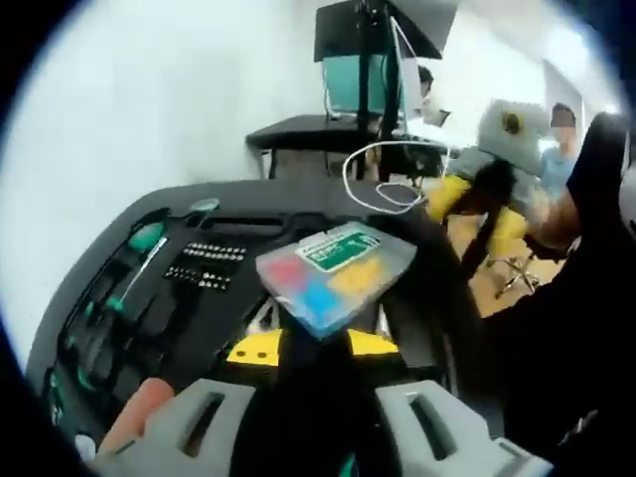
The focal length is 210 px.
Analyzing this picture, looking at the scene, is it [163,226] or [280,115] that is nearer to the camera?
[163,226]

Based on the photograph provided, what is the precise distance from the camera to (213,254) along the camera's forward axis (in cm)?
19.0

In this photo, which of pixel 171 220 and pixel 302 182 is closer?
pixel 171 220

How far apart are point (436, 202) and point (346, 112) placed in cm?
82.0

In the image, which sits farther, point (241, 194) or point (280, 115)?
point (280, 115)

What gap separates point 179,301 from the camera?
5.58 inches

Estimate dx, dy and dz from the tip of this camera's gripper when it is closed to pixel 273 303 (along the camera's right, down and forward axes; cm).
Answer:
(-3.3, -0.3, 2.3)

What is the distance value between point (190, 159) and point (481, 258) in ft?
4.826

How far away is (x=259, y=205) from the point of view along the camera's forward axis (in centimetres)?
31.9

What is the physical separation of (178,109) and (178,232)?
0.566 meters

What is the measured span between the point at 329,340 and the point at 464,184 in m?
0.159

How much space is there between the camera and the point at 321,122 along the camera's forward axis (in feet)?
3.583

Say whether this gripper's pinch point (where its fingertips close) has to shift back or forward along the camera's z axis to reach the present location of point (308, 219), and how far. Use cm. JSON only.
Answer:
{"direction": "forward", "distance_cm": 10.9}

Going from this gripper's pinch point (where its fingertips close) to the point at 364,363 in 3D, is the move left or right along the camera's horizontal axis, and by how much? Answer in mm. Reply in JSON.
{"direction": "right", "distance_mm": 20}

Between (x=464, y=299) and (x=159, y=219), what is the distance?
1.263ft

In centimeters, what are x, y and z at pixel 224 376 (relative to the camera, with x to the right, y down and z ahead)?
(-3.8, 5.3, 6.3)

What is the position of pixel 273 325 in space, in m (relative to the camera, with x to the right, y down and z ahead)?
(-0.033, 0.059, 0.133)

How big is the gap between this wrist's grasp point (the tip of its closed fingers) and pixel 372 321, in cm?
4.0

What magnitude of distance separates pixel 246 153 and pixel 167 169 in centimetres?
55.1

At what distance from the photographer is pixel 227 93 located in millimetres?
701

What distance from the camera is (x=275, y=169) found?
1174 millimetres

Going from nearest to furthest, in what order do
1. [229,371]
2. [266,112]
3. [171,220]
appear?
[229,371], [171,220], [266,112]

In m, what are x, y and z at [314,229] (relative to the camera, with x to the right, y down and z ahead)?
(-0.008, -0.010, 0.222)

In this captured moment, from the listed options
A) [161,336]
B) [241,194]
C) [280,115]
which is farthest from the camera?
[280,115]

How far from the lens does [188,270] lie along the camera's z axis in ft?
0.561

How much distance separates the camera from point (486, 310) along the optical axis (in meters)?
0.926

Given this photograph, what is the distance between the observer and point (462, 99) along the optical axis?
1090mm
